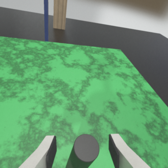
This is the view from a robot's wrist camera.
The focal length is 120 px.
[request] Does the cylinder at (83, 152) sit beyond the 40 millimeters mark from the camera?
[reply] Yes
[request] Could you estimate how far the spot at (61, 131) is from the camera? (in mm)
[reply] 187
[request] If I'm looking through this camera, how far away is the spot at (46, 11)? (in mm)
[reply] 1092
